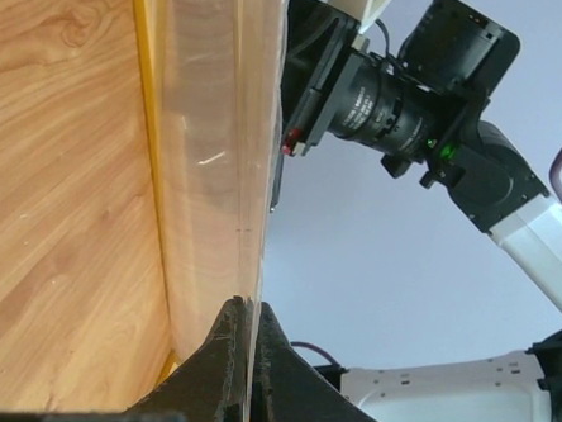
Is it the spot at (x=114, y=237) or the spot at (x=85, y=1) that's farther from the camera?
The spot at (x=114, y=237)
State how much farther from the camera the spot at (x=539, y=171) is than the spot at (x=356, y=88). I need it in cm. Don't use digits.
Thirty-seven centimetres
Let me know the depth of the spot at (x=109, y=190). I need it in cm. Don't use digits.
Thirty-one centimetres
